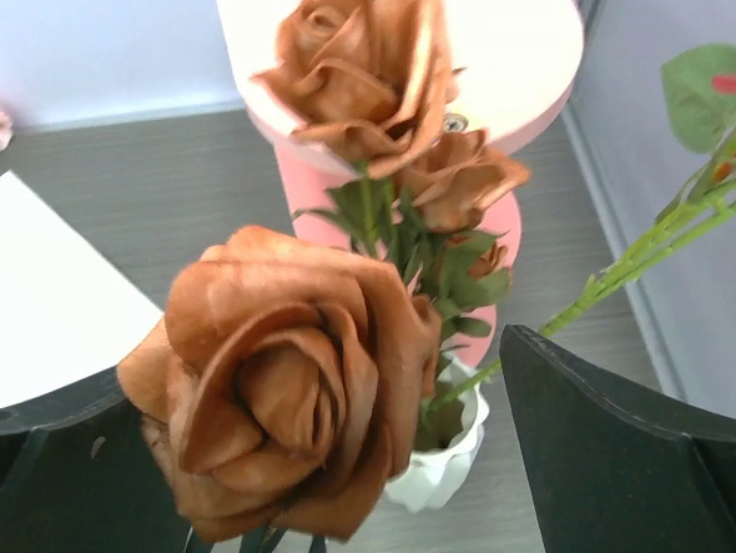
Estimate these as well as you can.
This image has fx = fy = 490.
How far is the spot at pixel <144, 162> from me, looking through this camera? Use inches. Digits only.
28.3

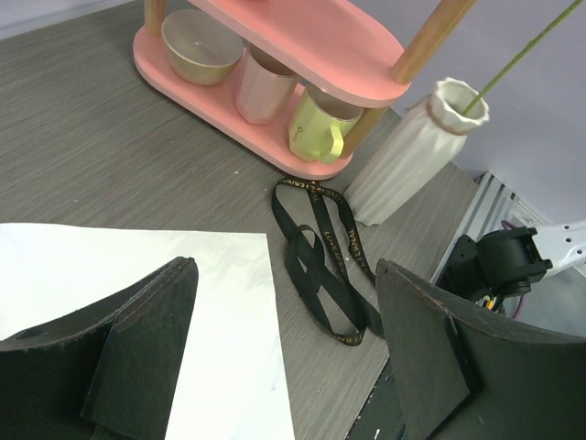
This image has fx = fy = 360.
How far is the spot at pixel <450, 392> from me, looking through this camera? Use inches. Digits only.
3.2

